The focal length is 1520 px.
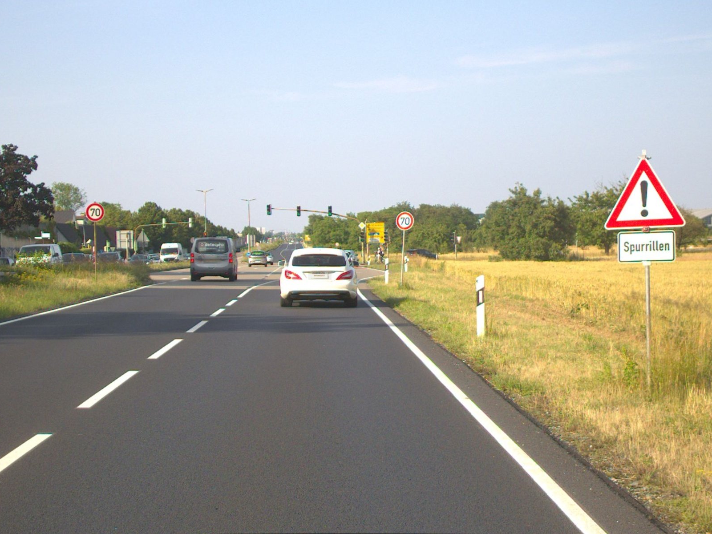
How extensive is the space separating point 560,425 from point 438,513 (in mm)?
4707

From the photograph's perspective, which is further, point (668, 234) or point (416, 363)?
point (416, 363)

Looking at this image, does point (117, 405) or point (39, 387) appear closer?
point (117, 405)

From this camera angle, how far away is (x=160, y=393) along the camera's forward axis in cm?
1544

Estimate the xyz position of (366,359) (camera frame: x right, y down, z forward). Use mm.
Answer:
(138, 1208, 19968)

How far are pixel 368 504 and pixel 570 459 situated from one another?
232cm

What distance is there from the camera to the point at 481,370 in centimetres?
1870

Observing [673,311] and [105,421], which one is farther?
[673,311]

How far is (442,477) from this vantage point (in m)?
10.0

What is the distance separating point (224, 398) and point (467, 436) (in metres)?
3.65

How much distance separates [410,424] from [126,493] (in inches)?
161

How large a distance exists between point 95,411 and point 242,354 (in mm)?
6902

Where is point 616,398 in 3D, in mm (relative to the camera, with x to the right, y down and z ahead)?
(2626, 1324, 15448)

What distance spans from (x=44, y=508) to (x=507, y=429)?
15.8 ft

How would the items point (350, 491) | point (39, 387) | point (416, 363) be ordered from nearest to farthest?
point (350, 491)
point (39, 387)
point (416, 363)

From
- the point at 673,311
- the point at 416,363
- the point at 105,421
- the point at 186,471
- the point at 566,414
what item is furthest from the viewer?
the point at 673,311

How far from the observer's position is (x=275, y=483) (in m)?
9.73

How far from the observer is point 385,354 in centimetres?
2089

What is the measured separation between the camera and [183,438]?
11927 mm

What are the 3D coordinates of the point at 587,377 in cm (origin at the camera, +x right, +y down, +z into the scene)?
(268, 127, 1770)

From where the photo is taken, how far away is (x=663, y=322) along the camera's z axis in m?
29.6

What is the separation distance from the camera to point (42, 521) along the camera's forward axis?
8353mm

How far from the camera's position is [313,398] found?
14857mm
